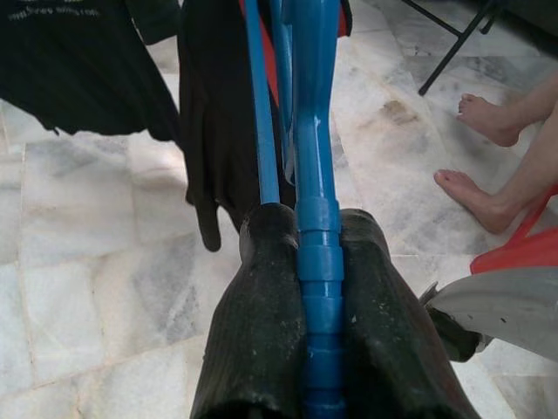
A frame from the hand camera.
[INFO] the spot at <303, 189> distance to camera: 3 inches.
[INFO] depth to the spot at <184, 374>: 30 inches.
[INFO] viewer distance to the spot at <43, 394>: 28 inches.
